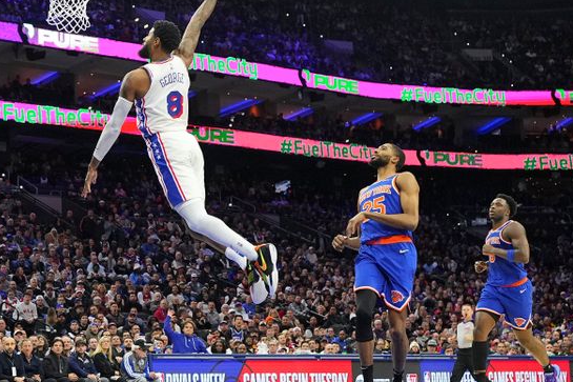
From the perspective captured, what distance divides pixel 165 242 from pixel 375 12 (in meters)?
20.9

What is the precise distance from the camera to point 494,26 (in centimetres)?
4518

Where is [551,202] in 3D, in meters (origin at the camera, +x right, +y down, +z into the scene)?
(11.31, 0.49, 42.13)

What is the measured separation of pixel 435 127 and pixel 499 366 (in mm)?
26539

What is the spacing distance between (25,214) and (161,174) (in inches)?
856

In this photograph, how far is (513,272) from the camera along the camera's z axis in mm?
10850

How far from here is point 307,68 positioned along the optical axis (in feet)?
121

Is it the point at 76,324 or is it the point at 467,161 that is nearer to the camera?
the point at 76,324

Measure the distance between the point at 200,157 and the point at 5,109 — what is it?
23.6 metres

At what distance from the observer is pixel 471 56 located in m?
43.8

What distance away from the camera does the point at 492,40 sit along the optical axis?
146 feet

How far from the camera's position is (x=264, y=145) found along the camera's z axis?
116ft

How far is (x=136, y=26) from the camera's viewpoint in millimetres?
33298

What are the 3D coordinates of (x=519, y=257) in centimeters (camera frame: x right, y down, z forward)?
(249, 71, 1055)

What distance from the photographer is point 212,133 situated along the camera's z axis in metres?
34.0

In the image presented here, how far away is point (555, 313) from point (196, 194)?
2552 centimetres

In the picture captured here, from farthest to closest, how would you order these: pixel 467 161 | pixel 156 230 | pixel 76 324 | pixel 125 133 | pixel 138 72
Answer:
pixel 467 161 → pixel 125 133 → pixel 156 230 → pixel 76 324 → pixel 138 72

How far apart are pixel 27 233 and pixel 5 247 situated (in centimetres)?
167

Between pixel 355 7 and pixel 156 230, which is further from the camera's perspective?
pixel 355 7

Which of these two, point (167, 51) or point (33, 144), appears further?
point (33, 144)

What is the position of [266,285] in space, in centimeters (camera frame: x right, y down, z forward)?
(-15, 72, 760)

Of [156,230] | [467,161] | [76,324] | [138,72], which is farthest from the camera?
[467,161]

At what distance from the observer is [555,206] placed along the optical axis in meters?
41.0
